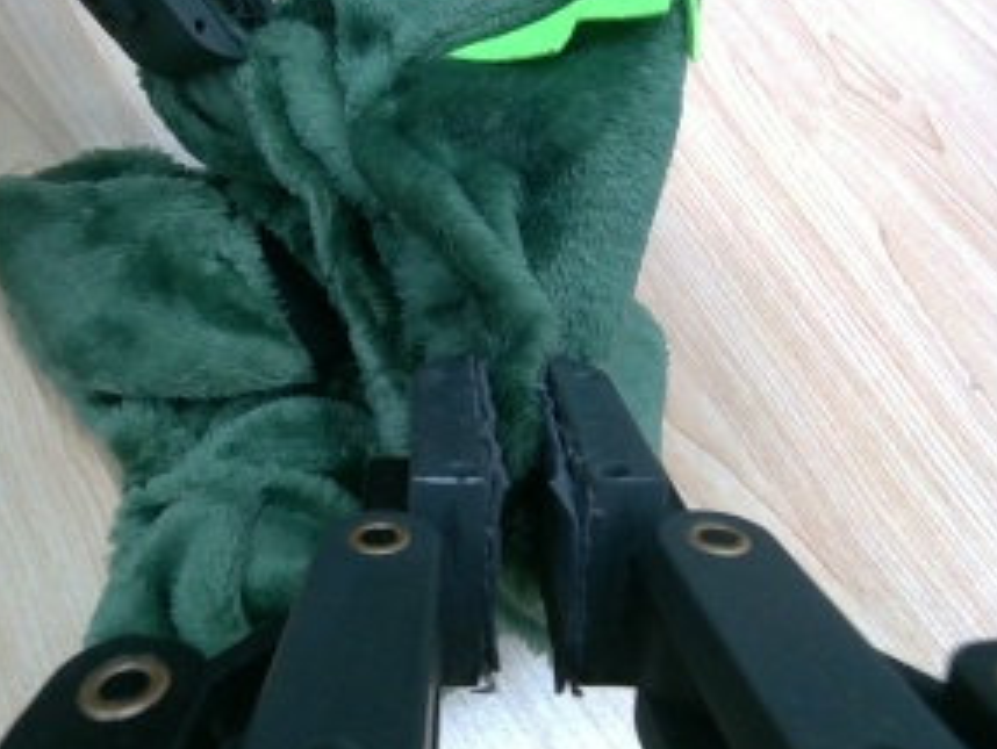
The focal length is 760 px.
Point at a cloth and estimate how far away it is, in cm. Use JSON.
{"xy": [402, 221], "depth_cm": 12.7}
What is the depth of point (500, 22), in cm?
13.0
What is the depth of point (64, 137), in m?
0.211
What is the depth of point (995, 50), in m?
0.304
